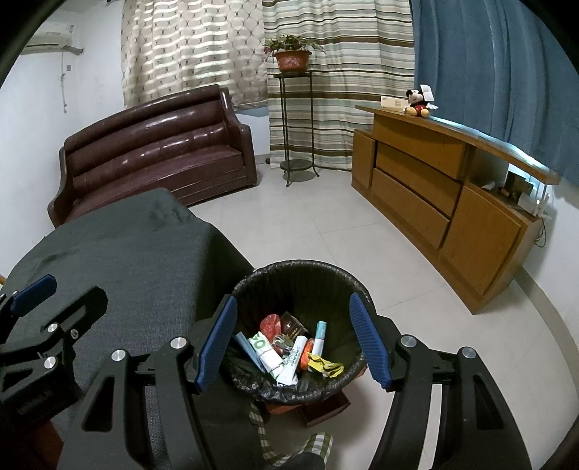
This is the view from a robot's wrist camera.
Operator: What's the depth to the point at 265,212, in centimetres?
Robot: Depth: 149.0 centimetres.
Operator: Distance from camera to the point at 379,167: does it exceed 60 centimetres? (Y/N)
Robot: Y
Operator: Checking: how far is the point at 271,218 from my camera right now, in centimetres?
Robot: Somewhere near 143.3 centimetres.
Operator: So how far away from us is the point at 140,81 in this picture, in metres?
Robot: The camera is 1.377 metres from the point at 140,81.
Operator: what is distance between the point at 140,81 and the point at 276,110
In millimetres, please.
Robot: About 1497 millimetres.
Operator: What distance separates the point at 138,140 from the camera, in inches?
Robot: 59.6 inches from the camera.
